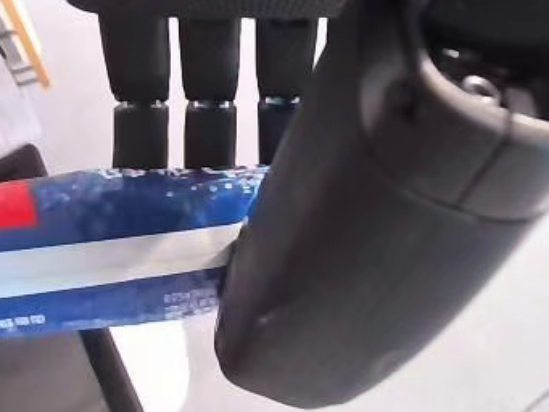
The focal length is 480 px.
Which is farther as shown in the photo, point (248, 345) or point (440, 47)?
point (248, 345)

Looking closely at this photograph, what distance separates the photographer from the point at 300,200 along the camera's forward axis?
0.069 metres

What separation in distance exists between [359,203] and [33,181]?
82 millimetres

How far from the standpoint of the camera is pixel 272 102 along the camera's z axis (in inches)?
5.20

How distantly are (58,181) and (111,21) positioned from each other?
40 millimetres

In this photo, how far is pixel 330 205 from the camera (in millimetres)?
65

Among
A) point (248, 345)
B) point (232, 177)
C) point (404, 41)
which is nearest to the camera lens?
point (404, 41)

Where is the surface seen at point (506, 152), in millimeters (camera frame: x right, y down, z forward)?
(24, -6, 51)

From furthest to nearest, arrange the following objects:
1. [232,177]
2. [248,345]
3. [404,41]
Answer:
[232,177] → [248,345] → [404,41]

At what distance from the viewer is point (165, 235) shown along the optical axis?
0.349 ft

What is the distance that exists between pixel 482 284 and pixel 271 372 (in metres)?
0.041

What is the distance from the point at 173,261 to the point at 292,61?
0.195 ft

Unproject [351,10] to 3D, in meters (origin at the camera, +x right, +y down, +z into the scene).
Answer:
(0.010, -0.025, 0.059)

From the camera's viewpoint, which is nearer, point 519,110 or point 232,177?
point 519,110

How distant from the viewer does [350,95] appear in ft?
0.191

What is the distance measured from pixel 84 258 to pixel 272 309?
0.046 meters

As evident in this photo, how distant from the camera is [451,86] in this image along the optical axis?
2.03 inches

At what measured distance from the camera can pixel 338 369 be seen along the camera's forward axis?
0.276ft

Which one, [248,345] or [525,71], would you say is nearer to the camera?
[525,71]

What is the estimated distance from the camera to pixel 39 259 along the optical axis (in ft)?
0.334

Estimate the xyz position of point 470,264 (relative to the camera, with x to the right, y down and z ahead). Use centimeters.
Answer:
(2.5, 0.7, 6.3)

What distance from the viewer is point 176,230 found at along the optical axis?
4.21 inches
